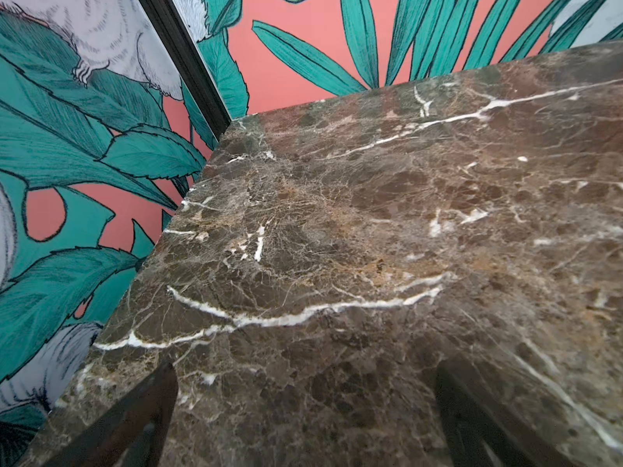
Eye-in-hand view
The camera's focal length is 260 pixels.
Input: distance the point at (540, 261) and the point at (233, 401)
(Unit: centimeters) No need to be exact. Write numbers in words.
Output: twenty-one centimetres
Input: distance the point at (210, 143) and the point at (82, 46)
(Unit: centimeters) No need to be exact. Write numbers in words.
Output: twenty-one centimetres
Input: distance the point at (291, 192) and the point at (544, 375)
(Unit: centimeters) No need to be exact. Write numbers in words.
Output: twenty-two centimetres
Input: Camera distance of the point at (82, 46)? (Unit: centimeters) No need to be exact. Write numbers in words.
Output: twenty-seven centimetres
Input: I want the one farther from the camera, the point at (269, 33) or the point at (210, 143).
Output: the point at (210, 143)
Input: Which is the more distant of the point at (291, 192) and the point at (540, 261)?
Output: the point at (291, 192)
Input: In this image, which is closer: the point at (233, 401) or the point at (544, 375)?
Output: the point at (544, 375)
